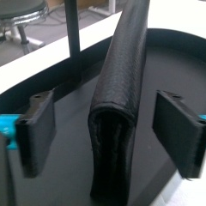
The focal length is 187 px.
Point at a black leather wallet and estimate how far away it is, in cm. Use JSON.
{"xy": [118, 86], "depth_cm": 6.6}
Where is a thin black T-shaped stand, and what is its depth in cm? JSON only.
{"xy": [72, 29], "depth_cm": 18.4}
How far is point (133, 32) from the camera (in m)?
0.102
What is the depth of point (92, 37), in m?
0.332
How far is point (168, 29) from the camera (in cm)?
25.5
